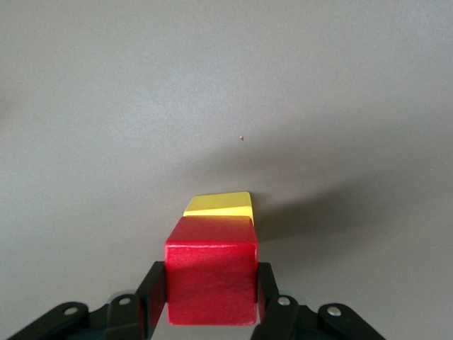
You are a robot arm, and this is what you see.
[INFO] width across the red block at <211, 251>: 0.049 m
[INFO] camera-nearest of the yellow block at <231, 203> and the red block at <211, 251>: The red block
